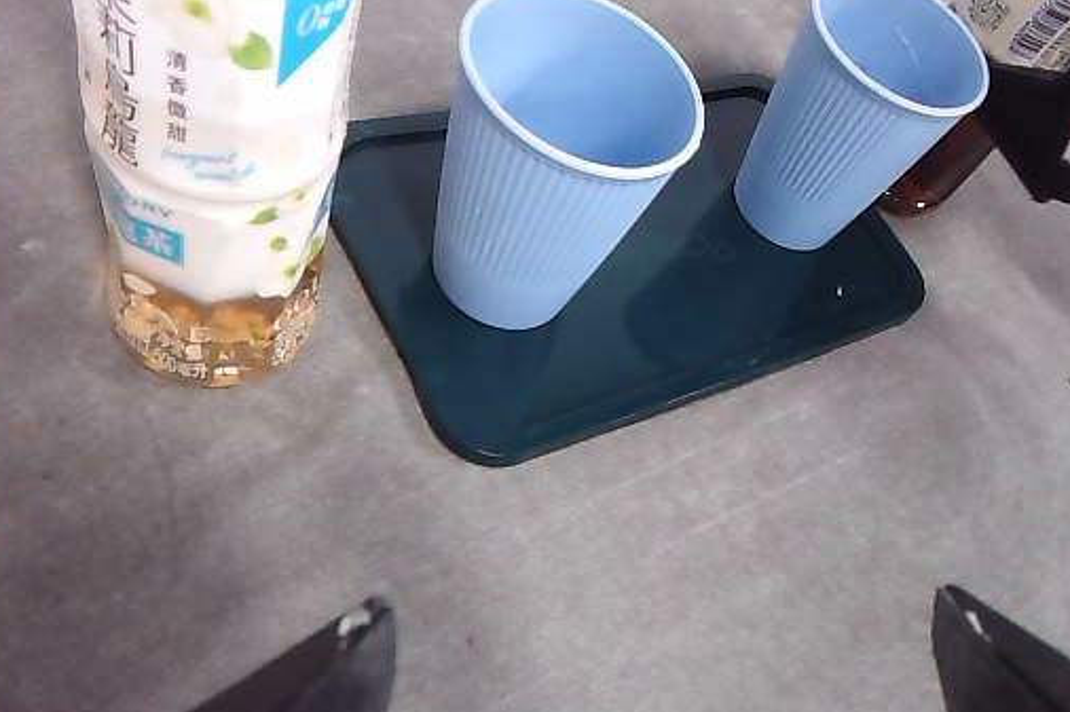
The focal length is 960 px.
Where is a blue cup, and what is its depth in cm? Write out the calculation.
Position in the image: (865, 136)
Opposite edges: (791, 53), (902, 172)
Apparent size = √((902 − 791)² + (172 − 53)²) = 163 px
Physical size ≈ 7.1 cm
Depth = focal length × physical size / apparent size = 960 × 7.1 / 163 = 41.8 cm
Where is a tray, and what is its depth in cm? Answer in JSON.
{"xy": [696, 309], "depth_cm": 42.9}
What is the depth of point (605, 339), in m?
0.399
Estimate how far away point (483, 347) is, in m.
0.373
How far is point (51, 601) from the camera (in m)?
0.278
